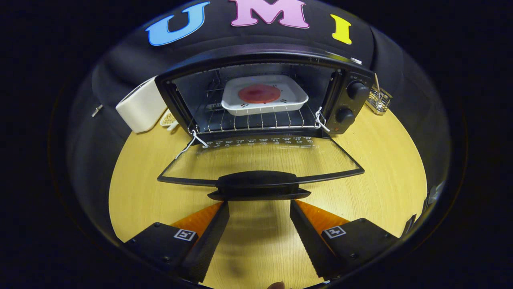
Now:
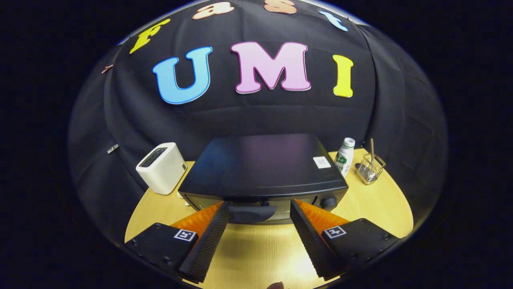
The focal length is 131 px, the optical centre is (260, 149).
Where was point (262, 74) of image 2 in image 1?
[259, 13]
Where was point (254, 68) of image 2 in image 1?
[251, 9]
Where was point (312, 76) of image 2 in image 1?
[310, 20]
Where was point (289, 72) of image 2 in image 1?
[287, 14]
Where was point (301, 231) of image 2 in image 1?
on the gripper
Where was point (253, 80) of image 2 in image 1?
[250, 17]
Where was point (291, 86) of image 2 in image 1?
[290, 23]
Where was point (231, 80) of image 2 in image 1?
[225, 17]
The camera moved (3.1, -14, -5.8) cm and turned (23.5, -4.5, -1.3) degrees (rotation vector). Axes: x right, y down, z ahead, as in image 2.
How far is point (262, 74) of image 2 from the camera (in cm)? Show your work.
Match in image 1: (259, 13)
Lens distortion: too large to triangulate
Depth by eye ≈ 53.2 cm
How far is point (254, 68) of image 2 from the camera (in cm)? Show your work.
Match in image 1: (251, 9)
Lens distortion: too large to triangulate
Depth by eye ≈ 51.0 cm
